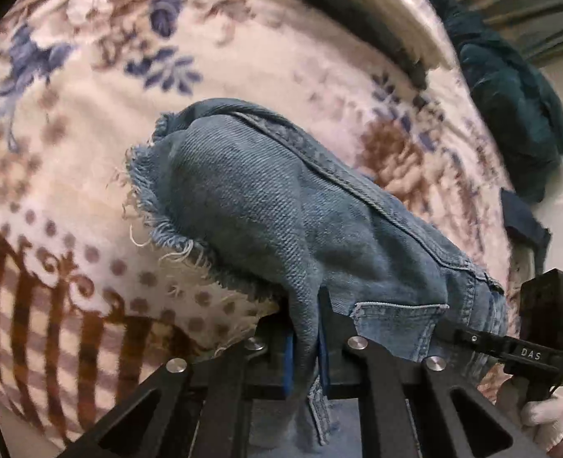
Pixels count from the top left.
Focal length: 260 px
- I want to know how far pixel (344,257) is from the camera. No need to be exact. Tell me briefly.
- Close to 13 cm.
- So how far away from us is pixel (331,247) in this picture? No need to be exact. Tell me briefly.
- Pixel (331,247) sits about 12 cm away.
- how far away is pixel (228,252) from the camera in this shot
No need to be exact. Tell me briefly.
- About 10 cm.
